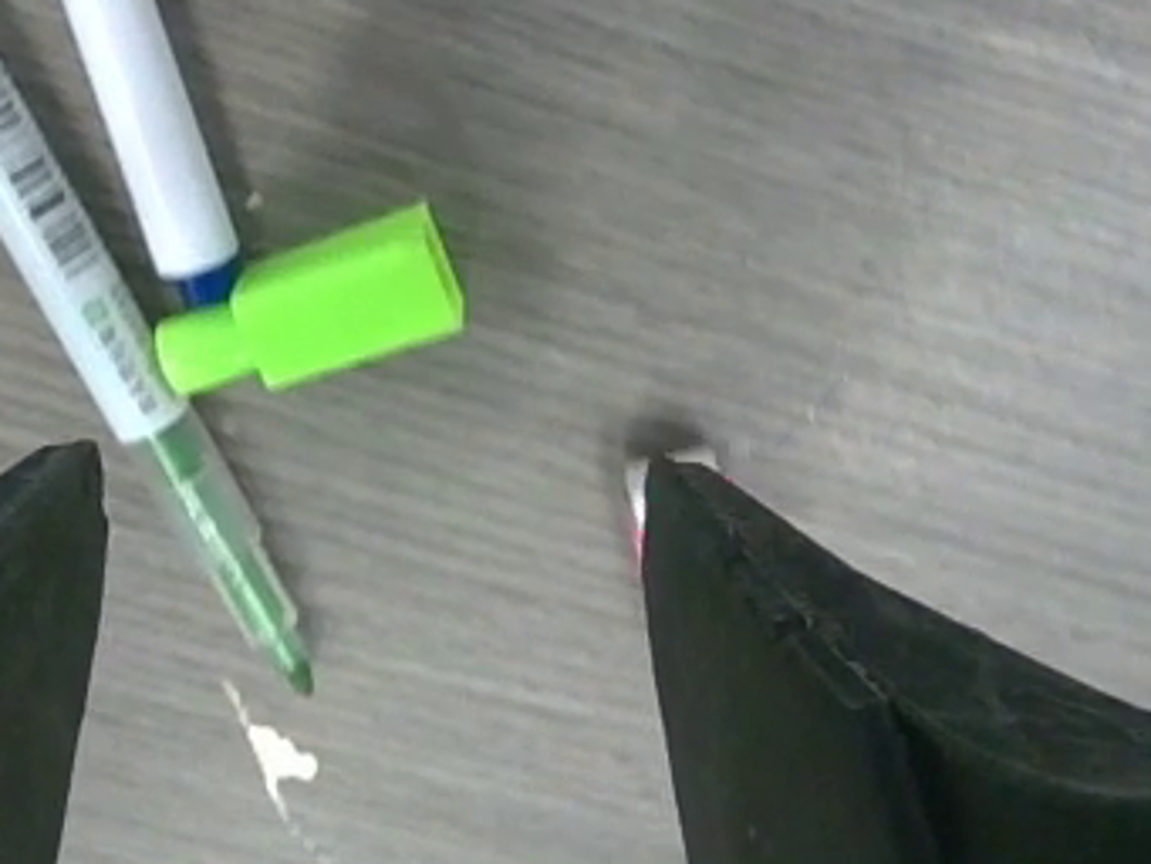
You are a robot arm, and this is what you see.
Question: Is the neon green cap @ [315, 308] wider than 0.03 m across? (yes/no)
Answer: no

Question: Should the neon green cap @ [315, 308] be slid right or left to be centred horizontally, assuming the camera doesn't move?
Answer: right

